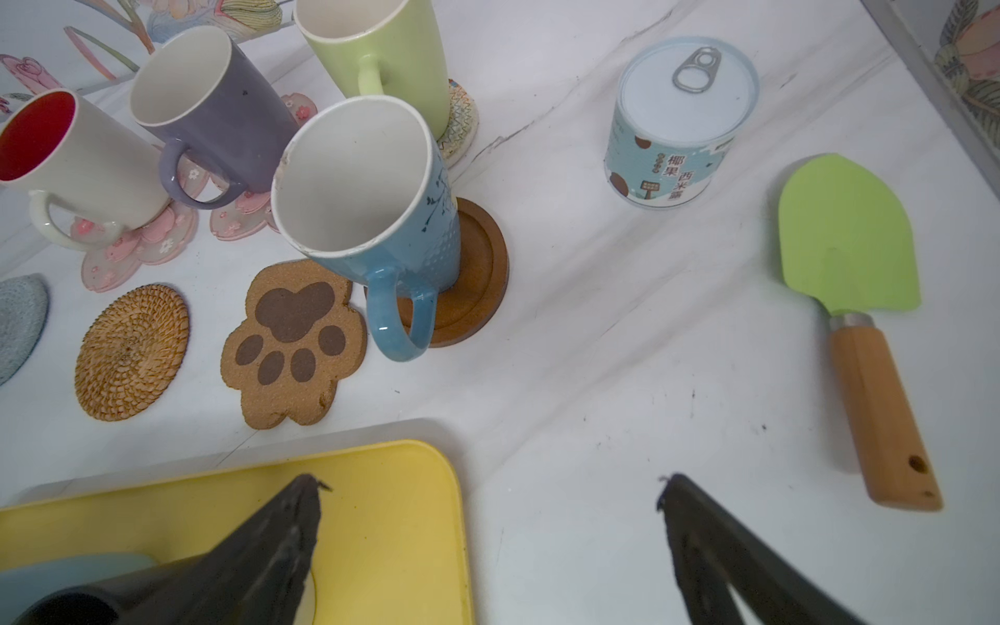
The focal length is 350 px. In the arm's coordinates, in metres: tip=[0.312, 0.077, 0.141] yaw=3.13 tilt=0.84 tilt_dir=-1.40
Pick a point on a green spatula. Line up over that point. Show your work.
Green spatula: pixel (849, 238)
Going straight down, the gripper lands at: (525, 459)
Gap right in the image ≈ 0.203 m
Gap up in the image ≈ 0.117 m
Image right, in the arm's axes = (cos(yaw), sin(yaw)) = (cos(3.13), sin(3.13)) = (-1.000, 0.012)
Image up, in the arm's axes = (-sin(yaw), cos(yaw)) = (-0.012, -1.000)
Move = gap right × image right + gap up × image up = 0.203 × (-1.000, 0.012) + 0.117 × (-0.012, -1.000) = (-0.204, -0.115) m
New position = tip + move = (0.312, 0.077) + (-0.204, -0.115) = (0.108, -0.038) m
Length of the move = √((-0.204)² + (-0.115)²) = 0.234 m
Lined up already (within 0.02 m)? 0.234 ≥ 0.02, so no
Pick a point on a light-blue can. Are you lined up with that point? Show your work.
Light-blue can: pixel (681, 124)
Going straight down, the gripper lands at: (525, 459)
Gap right in the image ≈ 0.100 m
Gap up in the image ≈ 0.166 m
Image right, in the arm's axes = (cos(yaw), sin(yaw)) = (cos(3.13), sin(3.13)) = (-1.000, 0.012)
Image up, in the arm's axes = (-sin(yaw), cos(yaw)) = (-0.012, -1.000)
Move = gap right × image right + gap up × image up = 0.100 × (-1.000, 0.012) + 0.166 × (-0.012, -1.000) = (-0.102, -0.165) m
New position = tip + move = (0.312, 0.077) + (-0.102, -0.165) = (0.210, -0.088) m
Length of the move = √((-0.102)² + (-0.165)²) = 0.194 m
Lined up (within 0.02 m)? 0.194 ≥ 0.02, so no
